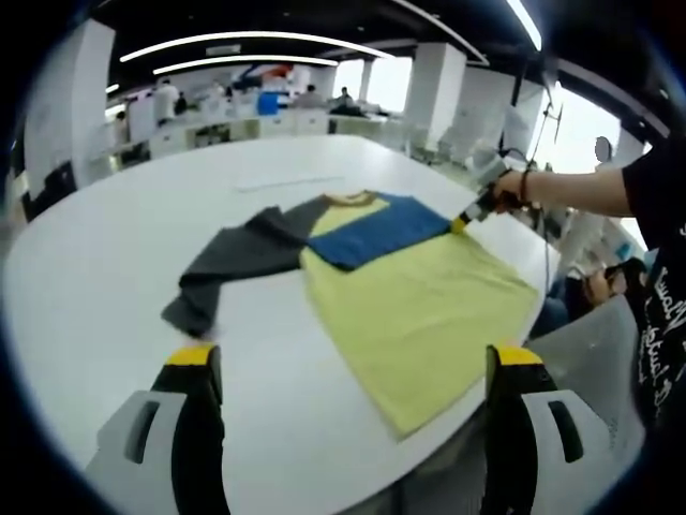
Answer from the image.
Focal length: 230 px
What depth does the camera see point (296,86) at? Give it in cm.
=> 473.7 cm.
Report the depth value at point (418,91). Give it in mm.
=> 3273 mm.
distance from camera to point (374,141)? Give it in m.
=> 2.509 m.
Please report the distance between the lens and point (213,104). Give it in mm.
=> 1514 mm.
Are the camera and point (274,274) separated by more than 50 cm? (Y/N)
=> N.
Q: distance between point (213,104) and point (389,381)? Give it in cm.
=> 244.0 cm.
